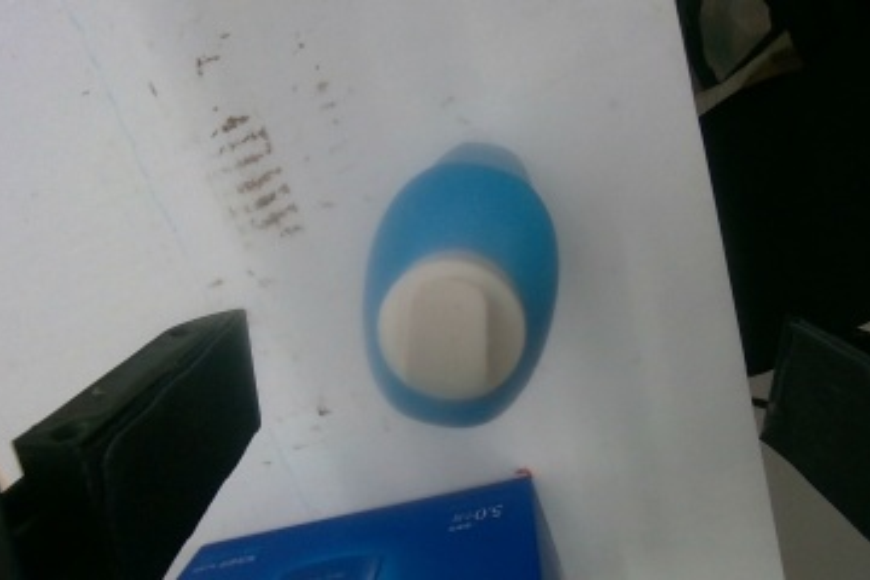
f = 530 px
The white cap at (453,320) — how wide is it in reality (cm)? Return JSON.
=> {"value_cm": 3.1}
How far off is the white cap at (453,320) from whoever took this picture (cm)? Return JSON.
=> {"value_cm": 10.5}
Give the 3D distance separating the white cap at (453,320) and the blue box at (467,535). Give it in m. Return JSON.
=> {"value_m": 0.241}
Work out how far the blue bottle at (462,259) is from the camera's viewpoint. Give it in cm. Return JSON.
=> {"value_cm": 11.3}
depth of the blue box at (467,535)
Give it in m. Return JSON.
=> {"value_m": 0.303}
